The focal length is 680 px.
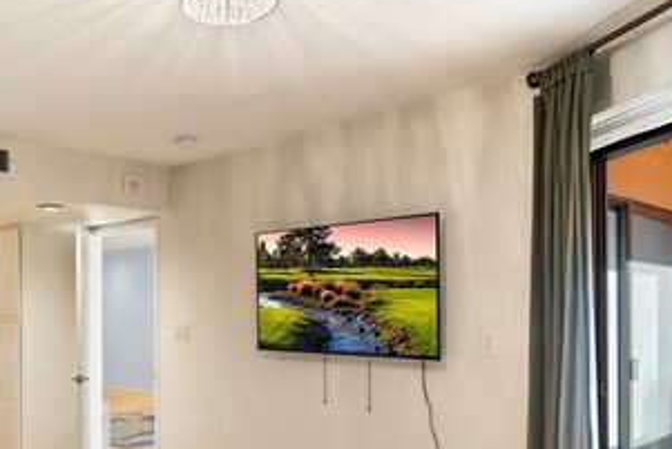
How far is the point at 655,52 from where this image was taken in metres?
2.79

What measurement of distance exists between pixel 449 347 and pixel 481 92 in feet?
4.05

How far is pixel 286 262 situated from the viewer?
412cm

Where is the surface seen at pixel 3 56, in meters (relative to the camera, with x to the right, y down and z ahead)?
(-1.40, -0.71, 2.77)

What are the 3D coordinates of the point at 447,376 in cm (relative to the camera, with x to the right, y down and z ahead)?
(53, 77, 353)

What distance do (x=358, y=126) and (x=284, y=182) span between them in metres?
0.60

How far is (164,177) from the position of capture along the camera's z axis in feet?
16.3

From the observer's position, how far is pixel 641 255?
371 centimetres

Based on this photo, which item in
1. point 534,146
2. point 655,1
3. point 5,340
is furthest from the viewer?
point 5,340

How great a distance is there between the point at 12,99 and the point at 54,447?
3.13 meters

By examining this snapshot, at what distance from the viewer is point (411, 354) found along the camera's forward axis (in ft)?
11.7

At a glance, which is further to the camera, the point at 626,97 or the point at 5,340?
the point at 5,340

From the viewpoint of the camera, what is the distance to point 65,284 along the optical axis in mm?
5395

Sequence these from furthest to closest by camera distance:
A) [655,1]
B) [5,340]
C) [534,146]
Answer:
[5,340]
[534,146]
[655,1]

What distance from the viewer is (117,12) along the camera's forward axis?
96.7 inches

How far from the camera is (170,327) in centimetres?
486

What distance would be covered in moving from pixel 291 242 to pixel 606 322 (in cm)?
173

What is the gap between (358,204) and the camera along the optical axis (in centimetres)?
399

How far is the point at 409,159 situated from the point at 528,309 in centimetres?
100

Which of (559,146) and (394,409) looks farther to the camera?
(394,409)

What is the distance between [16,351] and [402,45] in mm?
3849

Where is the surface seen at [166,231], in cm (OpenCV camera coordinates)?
(-126, 5, 496)
